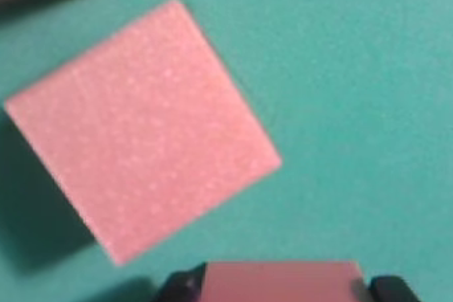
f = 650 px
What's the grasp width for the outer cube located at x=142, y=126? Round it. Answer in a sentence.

That'd be about 3 centimeters.

